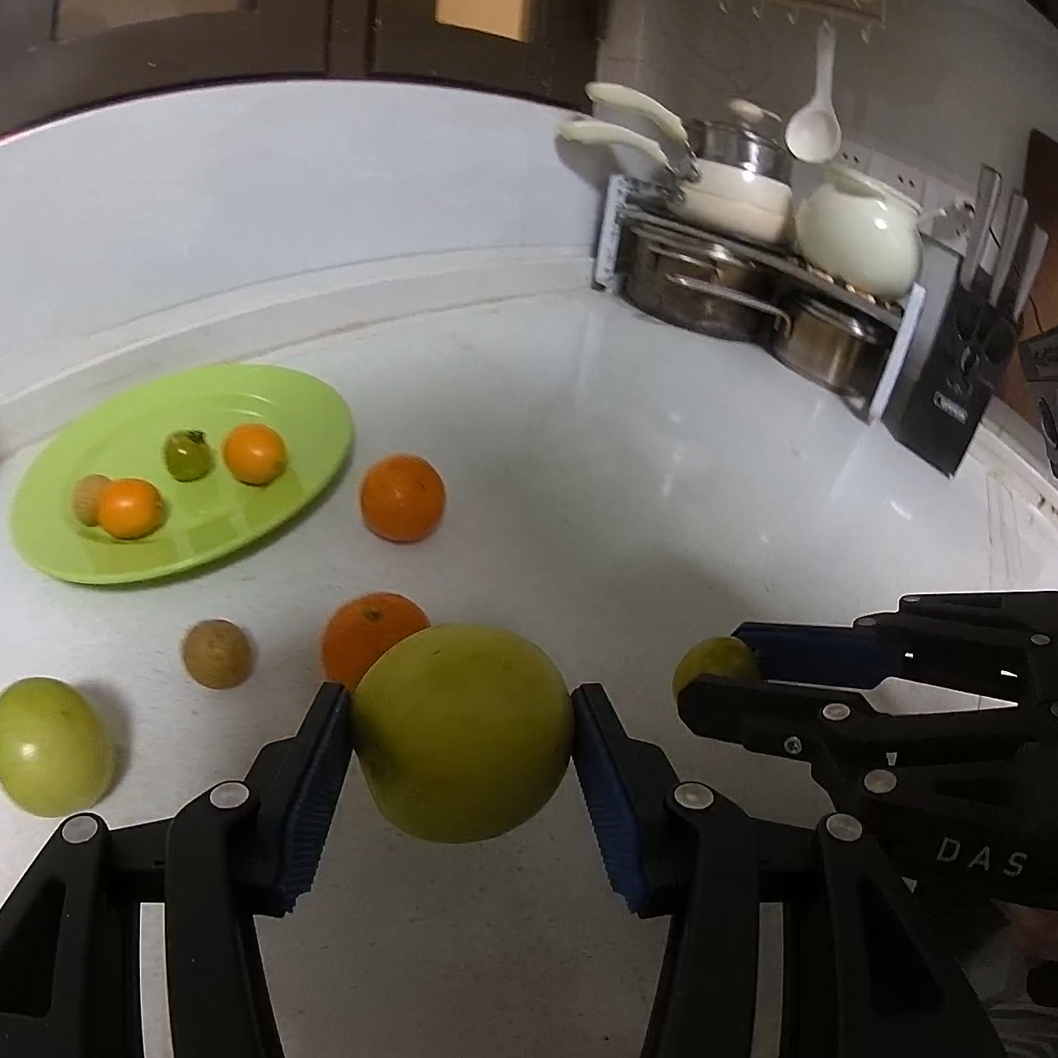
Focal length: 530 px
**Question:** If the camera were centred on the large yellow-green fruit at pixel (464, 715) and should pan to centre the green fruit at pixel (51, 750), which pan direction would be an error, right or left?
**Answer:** right

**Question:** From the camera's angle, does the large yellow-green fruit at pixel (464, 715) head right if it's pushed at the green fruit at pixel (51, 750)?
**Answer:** no

